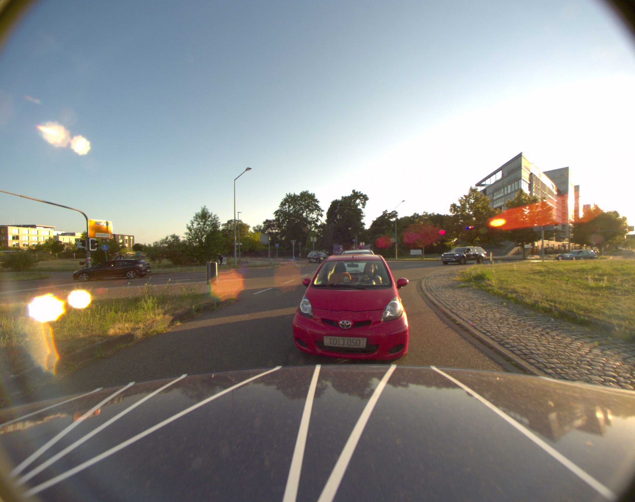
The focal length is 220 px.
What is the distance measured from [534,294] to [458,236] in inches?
1560

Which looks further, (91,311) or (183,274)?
(183,274)

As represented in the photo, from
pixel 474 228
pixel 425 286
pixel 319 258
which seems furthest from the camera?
pixel 474 228

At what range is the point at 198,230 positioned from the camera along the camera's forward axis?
28219 millimetres

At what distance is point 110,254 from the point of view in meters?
24.8

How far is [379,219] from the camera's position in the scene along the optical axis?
231 feet

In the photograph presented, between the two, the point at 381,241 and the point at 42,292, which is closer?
the point at 42,292

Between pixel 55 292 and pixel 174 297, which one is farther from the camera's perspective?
pixel 55 292

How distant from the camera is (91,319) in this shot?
512cm

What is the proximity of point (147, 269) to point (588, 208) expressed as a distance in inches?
3685

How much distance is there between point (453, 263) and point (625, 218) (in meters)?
65.9

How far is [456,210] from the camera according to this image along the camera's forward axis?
4297cm

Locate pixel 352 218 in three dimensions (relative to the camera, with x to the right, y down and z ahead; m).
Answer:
(7.40, -7.53, 48.15)

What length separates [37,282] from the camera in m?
16.4

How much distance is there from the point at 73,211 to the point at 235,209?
12014 mm

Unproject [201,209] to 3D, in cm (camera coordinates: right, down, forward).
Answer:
(-1519, -565, 2890)

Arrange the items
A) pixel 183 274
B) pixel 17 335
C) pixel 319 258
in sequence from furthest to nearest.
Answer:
pixel 319 258, pixel 183 274, pixel 17 335

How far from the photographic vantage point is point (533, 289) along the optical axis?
7.15m

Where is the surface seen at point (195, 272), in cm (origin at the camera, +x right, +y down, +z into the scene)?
(-1117, 174, 2017)

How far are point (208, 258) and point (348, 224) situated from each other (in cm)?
2974

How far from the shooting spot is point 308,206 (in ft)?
213

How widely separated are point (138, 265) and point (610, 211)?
95.0m

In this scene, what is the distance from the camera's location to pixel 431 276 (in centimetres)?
1309
